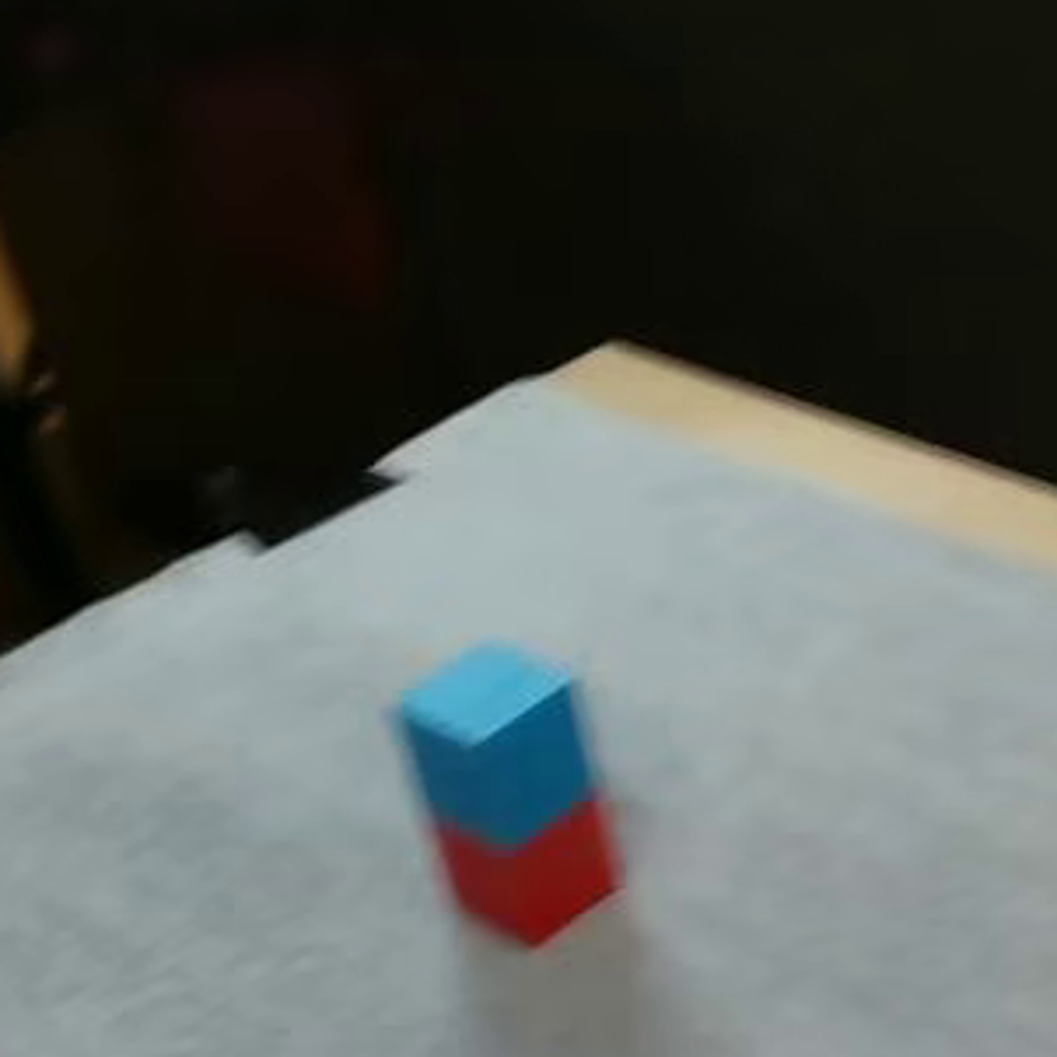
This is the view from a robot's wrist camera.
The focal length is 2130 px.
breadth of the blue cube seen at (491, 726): 5 centimetres
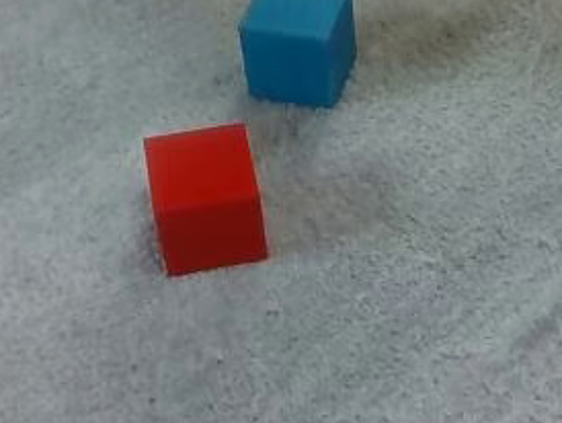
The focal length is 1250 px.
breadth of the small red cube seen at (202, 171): 4 centimetres
